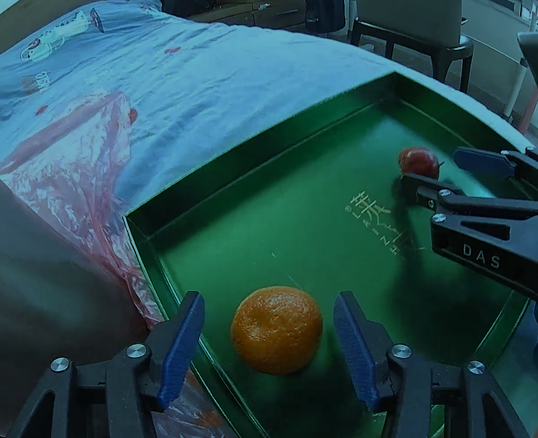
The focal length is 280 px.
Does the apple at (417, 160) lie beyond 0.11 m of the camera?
yes
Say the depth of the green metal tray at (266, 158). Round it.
approximately 0.23 m
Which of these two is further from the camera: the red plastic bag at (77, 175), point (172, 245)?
the red plastic bag at (77, 175)
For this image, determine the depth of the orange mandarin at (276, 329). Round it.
approximately 0.12 m
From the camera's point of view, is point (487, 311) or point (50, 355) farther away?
point (487, 311)
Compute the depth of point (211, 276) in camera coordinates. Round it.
approximately 0.18 m
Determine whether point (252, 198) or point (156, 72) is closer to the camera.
point (252, 198)
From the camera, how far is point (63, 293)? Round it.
approximately 0.10 m
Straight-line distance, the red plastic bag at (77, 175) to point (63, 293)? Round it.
approximately 0.19 m
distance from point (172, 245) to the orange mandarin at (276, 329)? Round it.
approximately 0.12 m
